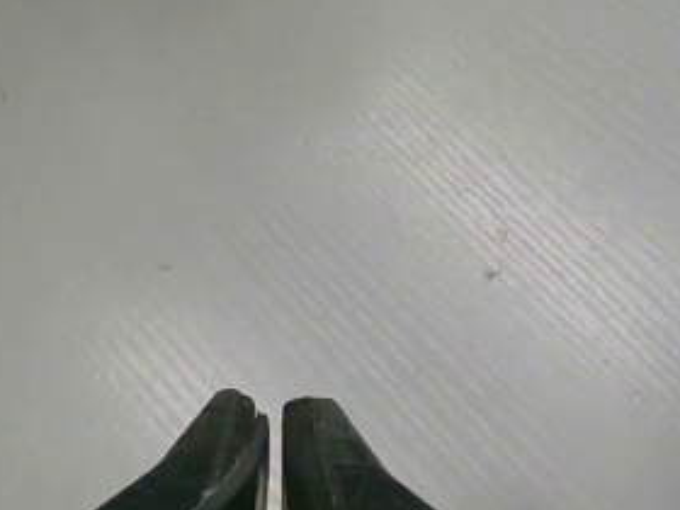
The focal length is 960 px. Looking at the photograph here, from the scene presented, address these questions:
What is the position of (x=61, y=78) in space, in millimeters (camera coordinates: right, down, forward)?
(-110, -69, 373)

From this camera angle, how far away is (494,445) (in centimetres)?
29.5

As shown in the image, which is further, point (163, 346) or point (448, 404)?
point (163, 346)

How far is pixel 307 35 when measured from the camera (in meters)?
0.34

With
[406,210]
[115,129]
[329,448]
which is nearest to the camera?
[329,448]

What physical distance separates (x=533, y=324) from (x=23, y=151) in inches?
8.22

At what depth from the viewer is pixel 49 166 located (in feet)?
1.21

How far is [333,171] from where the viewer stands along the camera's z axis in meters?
0.33

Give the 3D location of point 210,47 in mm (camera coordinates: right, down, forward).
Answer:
(-48, -77, 354)

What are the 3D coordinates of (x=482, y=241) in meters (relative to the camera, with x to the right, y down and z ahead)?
(0.045, -0.004, 0.308)

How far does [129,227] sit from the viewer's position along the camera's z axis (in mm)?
351

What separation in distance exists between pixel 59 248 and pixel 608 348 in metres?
0.20

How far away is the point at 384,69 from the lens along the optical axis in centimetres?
33.0

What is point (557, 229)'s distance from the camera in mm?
301

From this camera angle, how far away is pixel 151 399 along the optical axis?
0.34 metres

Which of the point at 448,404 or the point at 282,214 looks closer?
the point at 448,404

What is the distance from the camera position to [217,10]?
13.99 inches

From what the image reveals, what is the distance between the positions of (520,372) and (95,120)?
186mm

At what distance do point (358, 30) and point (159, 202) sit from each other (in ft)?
0.31

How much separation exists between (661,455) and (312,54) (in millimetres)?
176

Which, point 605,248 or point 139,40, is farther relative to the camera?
point 139,40

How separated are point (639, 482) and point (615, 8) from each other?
0.15 meters

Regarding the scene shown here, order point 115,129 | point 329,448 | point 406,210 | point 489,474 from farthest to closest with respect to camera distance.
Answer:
point 115,129 → point 406,210 → point 489,474 → point 329,448
